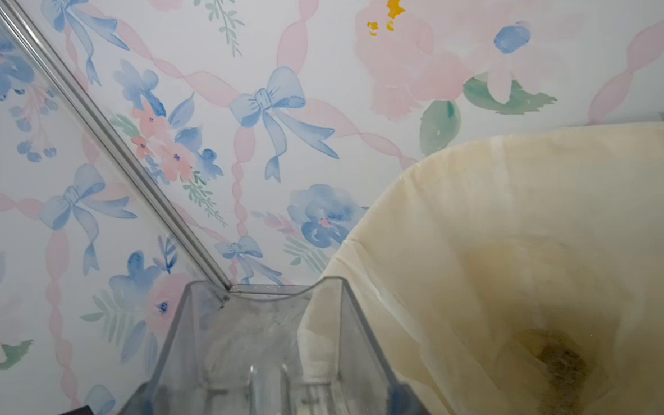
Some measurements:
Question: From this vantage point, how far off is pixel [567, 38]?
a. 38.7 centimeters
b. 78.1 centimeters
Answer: a

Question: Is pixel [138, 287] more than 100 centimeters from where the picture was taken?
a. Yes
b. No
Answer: b

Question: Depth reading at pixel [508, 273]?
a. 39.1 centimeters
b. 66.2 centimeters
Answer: a

